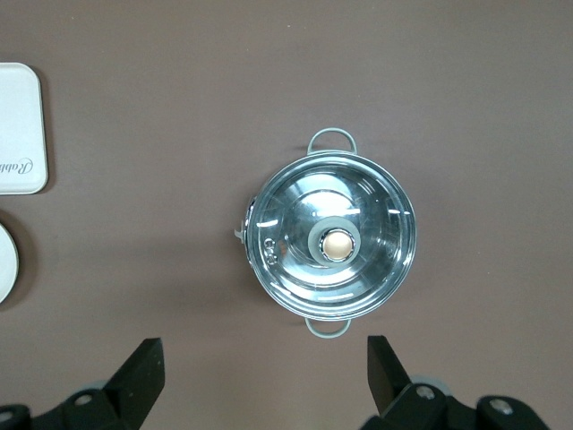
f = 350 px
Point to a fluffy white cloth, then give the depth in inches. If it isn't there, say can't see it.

can't see it

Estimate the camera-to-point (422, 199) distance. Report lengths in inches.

Around 24.3 inches.

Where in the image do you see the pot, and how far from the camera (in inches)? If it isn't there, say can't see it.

(332, 243), 17.4 inches

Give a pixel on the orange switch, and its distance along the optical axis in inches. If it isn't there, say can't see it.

can't see it

